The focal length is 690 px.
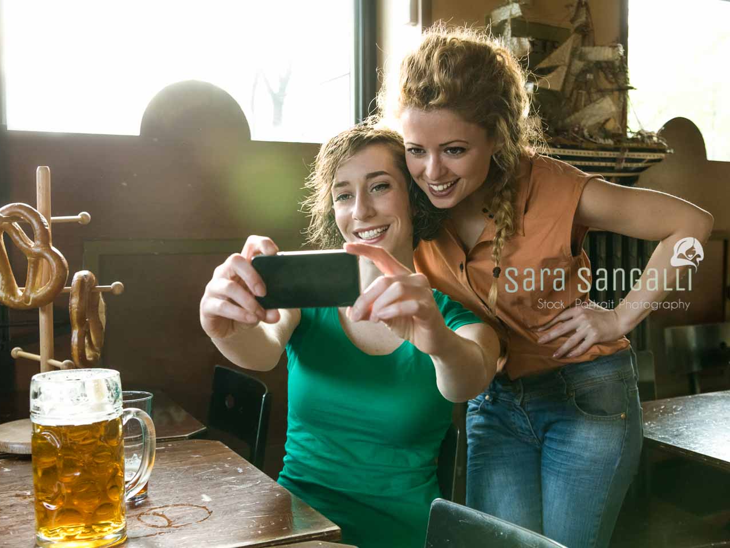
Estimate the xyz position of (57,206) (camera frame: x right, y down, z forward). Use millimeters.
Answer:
(-989, -217, 2222)

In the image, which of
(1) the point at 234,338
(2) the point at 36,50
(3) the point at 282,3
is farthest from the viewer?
(3) the point at 282,3

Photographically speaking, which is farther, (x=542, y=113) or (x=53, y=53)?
(x=542, y=113)

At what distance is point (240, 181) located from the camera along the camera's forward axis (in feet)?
8.22

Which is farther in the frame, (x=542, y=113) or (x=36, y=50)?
(x=542, y=113)

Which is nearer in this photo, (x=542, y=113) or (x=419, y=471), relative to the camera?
(x=419, y=471)

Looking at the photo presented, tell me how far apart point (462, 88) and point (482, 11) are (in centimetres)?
153

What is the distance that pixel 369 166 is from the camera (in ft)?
4.78

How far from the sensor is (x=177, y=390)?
2446 mm

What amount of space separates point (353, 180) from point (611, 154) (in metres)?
1.84

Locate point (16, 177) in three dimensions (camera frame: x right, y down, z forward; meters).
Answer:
(-1.11, -0.30, 2.19)

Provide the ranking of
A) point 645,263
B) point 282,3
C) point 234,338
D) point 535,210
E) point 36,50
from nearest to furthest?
1. point 234,338
2. point 535,210
3. point 36,50
4. point 282,3
5. point 645,263

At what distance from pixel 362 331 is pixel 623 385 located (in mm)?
607

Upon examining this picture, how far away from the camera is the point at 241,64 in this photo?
260 centimetres

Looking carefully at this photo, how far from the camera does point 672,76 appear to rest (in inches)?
142

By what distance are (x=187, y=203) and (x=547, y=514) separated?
5.13 feet

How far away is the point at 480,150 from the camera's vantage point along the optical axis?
1.45 metres

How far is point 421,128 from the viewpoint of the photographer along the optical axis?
56.2 inches

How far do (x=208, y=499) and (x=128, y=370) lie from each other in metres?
1.42

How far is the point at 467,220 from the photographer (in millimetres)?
1595

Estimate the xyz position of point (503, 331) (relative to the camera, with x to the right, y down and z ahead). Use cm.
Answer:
(32, 13, 158)

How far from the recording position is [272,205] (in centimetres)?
257

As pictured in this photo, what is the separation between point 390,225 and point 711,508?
9.12 feet
